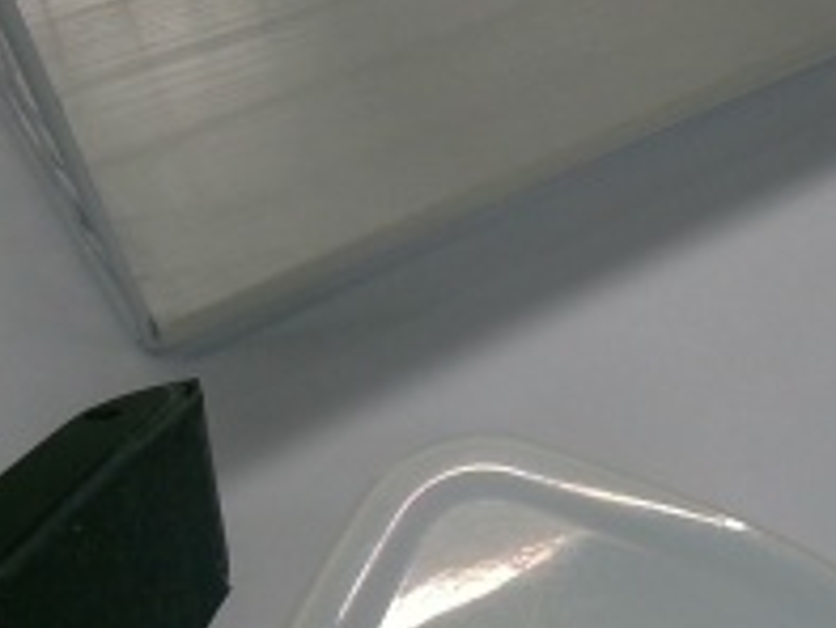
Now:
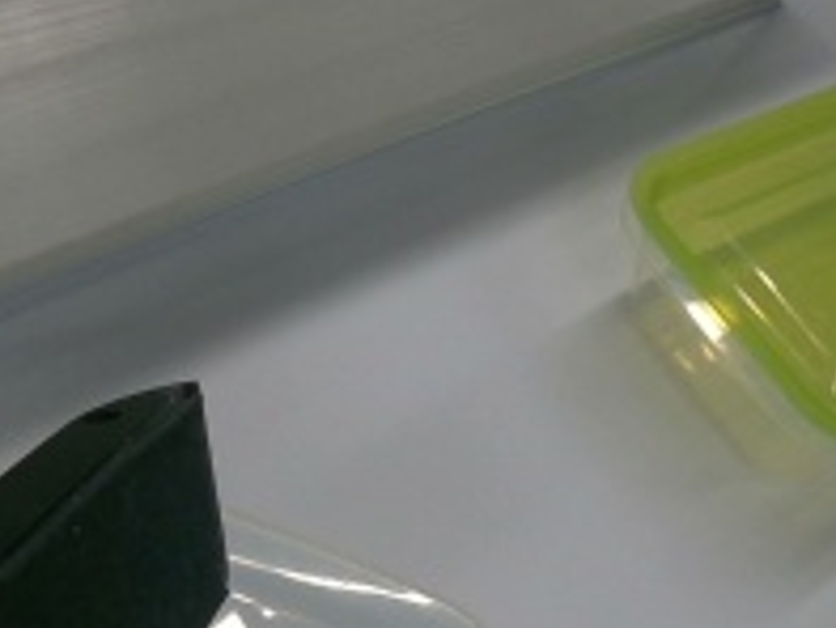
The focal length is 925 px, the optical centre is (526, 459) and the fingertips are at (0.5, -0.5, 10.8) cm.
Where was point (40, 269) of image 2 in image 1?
[351, 256]
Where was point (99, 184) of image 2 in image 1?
[394, 179]
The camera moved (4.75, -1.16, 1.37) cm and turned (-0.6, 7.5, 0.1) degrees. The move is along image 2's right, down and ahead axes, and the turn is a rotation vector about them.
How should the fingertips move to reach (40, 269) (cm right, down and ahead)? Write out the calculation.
Match in image 1: (351, 256)
Lens distortion: small
With the camera's turn undone = (351, 256) rotated by (0.6, -7.5, -0.1) degrees = (221, 239)
Parallax in x = 221 - 40 = 181 px
Pixels from centre = 221 - 526 = -305 px
Depth = (focal length * move right - pixels from centre * move ahead) / parallax = (925 * 4.75 - (-305) * 1.37) / 181 = (4393.75 - (-417.85)) / 181 = 4811.6 / 181 = 26.6 cm
Right of the camera = (x - centre x) * depth / focal length = (40 - 526) * 26.6 / 925 = -14.0 cm
Down from the camera = (y - centre y) * depth / focal length = (269 - 459) * 26.6 / 925 = -5.5 cm
From the fingertips = (right, down, depth) - fingertips = (-14.0, -5.5, 26.6) - (0.5, -0.5, 10.8) = (-14.5, -5.0, 15.8) cm
Would closing now pinch that exact spot? no
